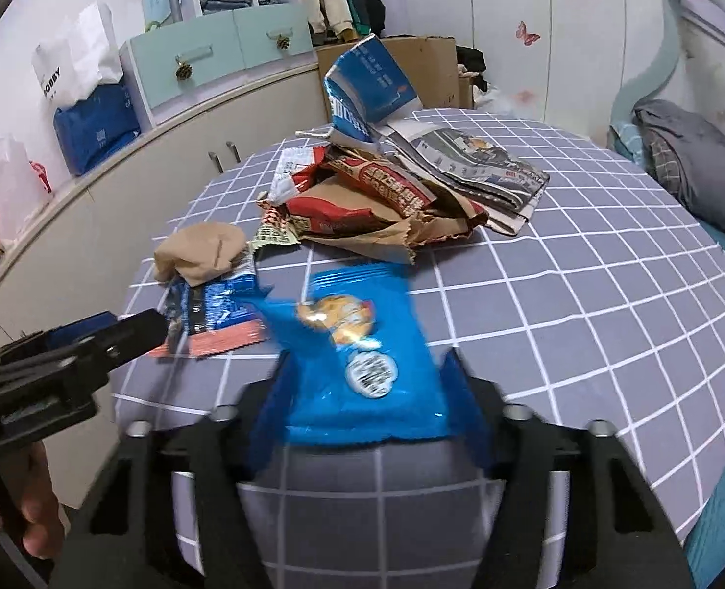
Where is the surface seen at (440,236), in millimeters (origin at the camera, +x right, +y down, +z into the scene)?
(41, -30, 153)

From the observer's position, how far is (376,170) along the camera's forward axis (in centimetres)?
16.3

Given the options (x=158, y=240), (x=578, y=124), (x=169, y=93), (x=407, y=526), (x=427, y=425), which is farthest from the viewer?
(x=578, y=124)

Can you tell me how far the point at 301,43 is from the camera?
0.858m

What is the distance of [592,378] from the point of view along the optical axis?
0.350 feet

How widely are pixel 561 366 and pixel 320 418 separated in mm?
108

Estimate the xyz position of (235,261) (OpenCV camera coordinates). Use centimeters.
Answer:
(-8.0, -2.0, 17.8)

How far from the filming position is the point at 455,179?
0.660 ft

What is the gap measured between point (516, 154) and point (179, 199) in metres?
0.763

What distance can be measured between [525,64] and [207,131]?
4.734 feet

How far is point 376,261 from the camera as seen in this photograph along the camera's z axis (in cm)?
17.6

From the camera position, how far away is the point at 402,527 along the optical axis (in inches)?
3.35

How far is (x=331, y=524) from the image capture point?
8.9 cm

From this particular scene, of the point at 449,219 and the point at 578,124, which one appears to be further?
the point at 578,124

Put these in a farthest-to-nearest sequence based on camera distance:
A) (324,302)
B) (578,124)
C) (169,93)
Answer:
(578,124)
(169,93)
(324,302)

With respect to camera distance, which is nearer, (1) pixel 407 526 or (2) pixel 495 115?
(1) pixel 407 526

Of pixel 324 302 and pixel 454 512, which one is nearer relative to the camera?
pixel 454 512

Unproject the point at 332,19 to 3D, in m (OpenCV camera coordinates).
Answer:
(-0.131, -1.092, 0.825)

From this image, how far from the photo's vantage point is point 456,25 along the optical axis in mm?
994

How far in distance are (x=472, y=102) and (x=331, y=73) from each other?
4.250 feet

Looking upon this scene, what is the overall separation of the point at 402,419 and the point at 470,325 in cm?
5.9

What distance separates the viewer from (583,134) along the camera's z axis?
3.573 feet

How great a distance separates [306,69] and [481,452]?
1.180m
